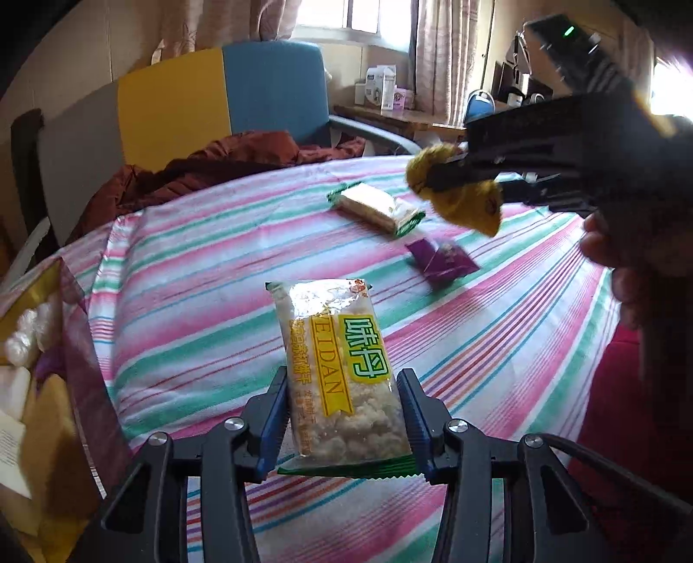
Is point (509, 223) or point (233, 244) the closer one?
point (233, 244)

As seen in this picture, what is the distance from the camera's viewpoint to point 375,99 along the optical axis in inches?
38.60

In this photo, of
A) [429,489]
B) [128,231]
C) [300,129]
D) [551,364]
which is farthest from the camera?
[300,129]

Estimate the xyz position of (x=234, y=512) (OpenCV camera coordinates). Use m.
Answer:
(-0.025, 0.047, 0.042)

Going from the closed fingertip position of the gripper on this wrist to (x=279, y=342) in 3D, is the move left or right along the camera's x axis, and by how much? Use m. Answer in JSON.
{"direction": "left", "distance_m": 0.044}

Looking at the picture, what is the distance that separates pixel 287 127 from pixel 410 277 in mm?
846

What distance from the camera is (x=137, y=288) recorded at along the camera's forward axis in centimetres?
20.0

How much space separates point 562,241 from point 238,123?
3.089 feet

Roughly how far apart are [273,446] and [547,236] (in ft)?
1.508

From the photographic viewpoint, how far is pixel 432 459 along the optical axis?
0.217ft

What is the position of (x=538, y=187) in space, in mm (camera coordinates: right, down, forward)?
(136, -82, 137)

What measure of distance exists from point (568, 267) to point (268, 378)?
39.3cm

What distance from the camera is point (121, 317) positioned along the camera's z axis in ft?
0.591

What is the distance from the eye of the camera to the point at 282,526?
0.096m

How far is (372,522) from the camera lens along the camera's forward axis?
10.0 centimetres

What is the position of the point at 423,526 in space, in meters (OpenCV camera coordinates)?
(0.041, 0.115, 0.097)

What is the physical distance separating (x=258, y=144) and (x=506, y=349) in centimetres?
54.3

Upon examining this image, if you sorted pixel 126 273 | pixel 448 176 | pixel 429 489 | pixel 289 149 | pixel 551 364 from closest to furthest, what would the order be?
pixel 429 489, pixel 448 176, pixel 551 364, pixel 126 273, pixel 289 149

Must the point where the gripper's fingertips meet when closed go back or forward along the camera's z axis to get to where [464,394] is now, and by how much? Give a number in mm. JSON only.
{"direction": "forward", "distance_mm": 24}

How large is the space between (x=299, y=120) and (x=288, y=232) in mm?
781

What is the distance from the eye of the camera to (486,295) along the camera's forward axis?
0.222 metres

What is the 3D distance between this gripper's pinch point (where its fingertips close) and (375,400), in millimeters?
33

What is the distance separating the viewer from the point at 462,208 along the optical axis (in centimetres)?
16.4

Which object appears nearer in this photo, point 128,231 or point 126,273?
point 126,273

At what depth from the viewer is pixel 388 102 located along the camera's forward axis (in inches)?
38.08

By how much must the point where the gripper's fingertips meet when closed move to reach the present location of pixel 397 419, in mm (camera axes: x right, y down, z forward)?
(21, 11, -34)

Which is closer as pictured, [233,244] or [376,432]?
[376,432]
